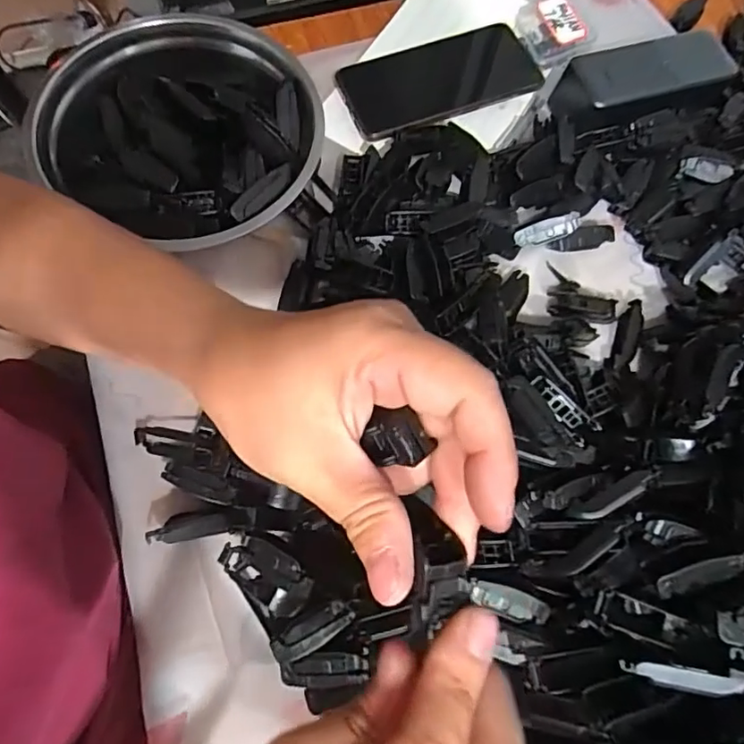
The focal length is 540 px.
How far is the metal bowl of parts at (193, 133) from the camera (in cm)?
40.9
